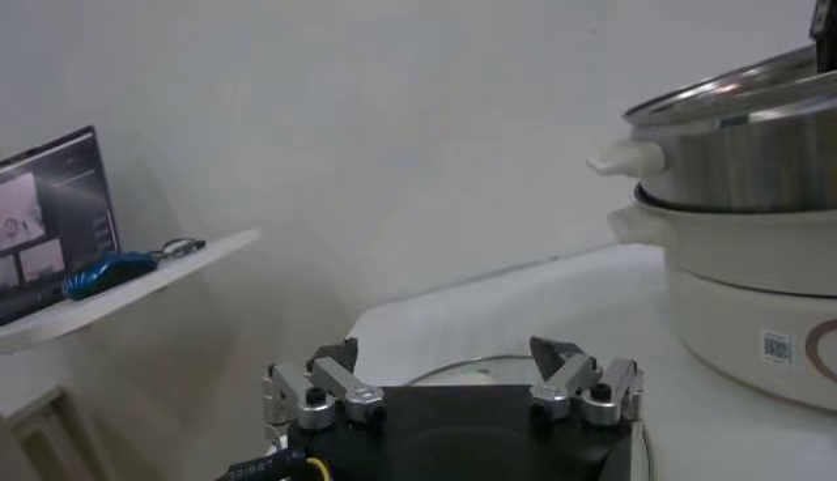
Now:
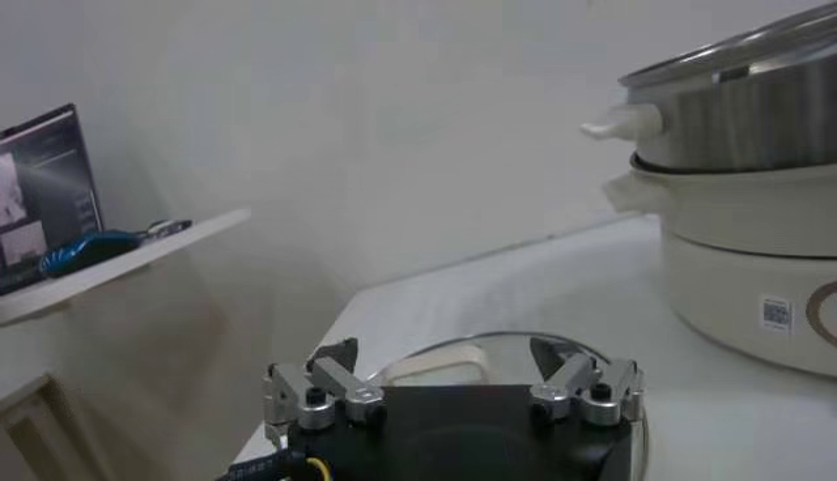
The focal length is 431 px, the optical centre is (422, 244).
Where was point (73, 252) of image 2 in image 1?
[95, 275]
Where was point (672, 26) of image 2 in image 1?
[676, 54]
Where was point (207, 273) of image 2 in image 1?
[218, 290]
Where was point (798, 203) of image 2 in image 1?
[796, 244]
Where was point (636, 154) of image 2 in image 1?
[640, 186]
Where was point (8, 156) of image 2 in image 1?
[29, 175]
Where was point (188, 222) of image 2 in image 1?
[202, 243]
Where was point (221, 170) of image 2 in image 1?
[234, 189]
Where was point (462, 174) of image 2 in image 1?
[469, 195]
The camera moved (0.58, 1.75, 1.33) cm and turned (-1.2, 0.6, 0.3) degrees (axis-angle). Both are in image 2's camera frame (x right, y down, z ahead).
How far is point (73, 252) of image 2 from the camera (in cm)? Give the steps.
Match in image 1: (95, 275)
Lens distortion: small
Without the rotation = (95, 275) rotated by (1.2, -0.6, -0.3) degrees = (88, 268)
Shift in y = 268 - 252 = 16 px
Pixels from centre = 268 - 244 = 24 px
Depth = (focal length · move down - pixels from centre · move ahead) / shift = (431 · 1.75 - 24 · 1.33) / 16 = (754.25 - 31.92) / 16 = 722.33 / 16 = 45.1 cm
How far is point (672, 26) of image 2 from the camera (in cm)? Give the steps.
Match in image 1: (676, 54)
Lens distortion: small
Without the rotation = (676, 54) rotated by (1.2, -0.6, -0.3) degrees = (671, 43)
Shift in y = 43 - 26 = 17 px
Pixels from centre = 43 - 244 = -201 px
Depth = (focal length · move down - pixels from centre · move ahead) / shift = (431 · 1.75 - (-201) · 1.33) / 17 = (754.25 - (-267.33)) / 17 = 1021.58 / 17 = 60.1 cm
